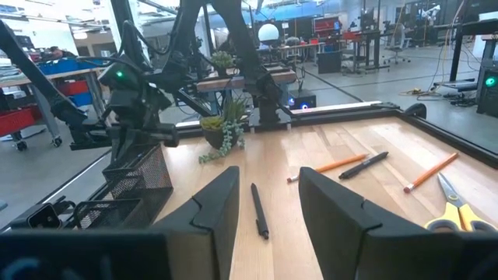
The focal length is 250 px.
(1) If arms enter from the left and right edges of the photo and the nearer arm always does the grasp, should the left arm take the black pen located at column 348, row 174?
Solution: no
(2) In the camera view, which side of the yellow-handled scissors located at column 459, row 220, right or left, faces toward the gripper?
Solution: left
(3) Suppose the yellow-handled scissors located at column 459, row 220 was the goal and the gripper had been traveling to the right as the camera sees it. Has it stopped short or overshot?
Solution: stopped short
